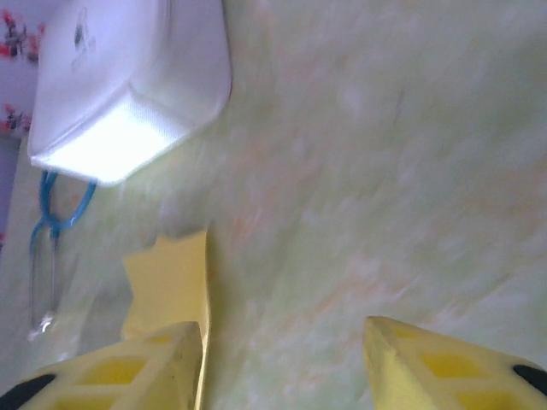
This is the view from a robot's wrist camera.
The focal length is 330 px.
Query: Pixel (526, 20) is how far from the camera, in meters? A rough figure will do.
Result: 0.21 meters
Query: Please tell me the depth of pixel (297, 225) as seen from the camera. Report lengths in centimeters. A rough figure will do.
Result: 27 centimeters
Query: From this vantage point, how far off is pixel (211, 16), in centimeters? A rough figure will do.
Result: 35 centimeters
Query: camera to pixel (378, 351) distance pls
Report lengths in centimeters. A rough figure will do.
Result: 8 centimeters
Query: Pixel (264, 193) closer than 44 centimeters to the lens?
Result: yes
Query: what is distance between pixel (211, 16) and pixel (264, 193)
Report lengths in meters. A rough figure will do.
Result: 0.21 meters
